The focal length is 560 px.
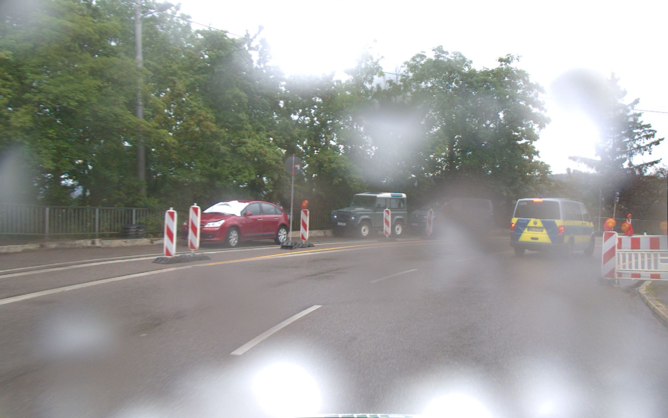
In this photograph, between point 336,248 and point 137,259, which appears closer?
point 137,259

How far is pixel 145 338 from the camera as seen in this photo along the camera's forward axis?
6321 mm

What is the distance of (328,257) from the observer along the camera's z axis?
1648 cm

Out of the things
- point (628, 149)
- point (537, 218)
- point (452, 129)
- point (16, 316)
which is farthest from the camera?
point (628, 149)

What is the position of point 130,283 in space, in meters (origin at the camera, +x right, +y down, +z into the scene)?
(-3.78, 1.33, 10.16)

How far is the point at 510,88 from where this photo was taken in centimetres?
3319

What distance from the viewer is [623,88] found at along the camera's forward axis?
153ft

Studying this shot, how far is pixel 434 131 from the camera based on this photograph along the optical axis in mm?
34856

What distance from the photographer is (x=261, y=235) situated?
753 inches

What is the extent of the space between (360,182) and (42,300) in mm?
20184

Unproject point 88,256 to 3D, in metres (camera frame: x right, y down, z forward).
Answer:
(-6.29, 1.21, 14.04)

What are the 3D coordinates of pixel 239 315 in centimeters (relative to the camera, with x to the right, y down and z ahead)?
(-135, 143, 765)

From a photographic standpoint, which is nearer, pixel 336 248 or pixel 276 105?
pixel 336 248

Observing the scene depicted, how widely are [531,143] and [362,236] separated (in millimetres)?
18471

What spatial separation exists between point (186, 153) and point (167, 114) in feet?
5.27

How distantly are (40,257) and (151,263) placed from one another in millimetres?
2751

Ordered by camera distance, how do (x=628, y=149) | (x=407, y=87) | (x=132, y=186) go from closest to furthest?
(x=132, y=186)
(x=407, y=87)
(x=628, y=149)

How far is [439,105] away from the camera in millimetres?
33151

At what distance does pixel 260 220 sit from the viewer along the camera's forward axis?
1916 centimetres

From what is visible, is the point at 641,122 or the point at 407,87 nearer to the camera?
the point at 407,87

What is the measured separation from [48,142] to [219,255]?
19.2ft

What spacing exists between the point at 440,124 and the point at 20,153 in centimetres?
2859

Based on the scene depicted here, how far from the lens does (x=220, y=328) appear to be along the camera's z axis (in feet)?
22.5
